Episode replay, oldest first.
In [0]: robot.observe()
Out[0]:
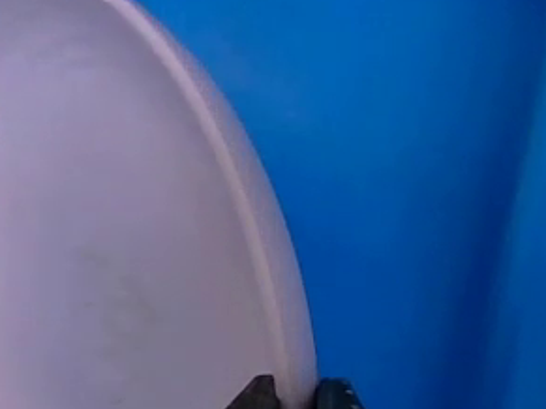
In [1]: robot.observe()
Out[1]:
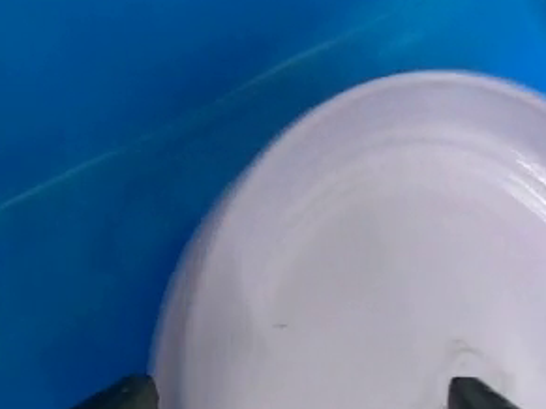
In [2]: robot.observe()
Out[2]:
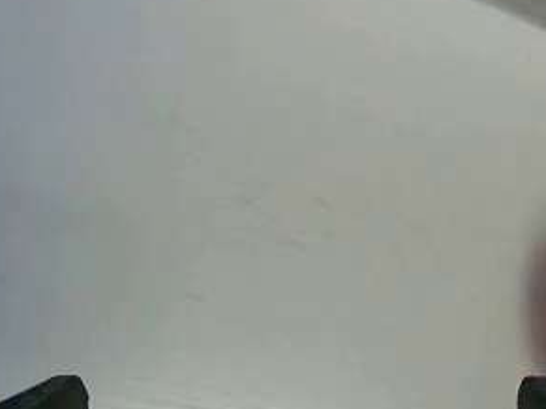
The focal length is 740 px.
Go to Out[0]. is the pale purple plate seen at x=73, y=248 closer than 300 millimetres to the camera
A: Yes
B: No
A
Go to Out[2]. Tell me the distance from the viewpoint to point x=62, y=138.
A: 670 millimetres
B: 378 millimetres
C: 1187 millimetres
B
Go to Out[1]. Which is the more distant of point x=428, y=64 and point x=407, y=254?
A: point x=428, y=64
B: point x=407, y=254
A
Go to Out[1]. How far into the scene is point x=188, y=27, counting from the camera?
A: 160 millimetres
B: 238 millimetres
B
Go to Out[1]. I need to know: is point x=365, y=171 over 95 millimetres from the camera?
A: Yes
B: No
A
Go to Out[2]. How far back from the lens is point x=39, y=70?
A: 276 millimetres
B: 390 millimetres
B
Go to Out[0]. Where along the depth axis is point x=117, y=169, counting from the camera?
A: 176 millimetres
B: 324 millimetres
A
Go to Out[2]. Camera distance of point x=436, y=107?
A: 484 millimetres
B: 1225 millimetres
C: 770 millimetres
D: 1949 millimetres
A
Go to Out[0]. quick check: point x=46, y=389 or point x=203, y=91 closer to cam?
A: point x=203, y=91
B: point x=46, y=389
A
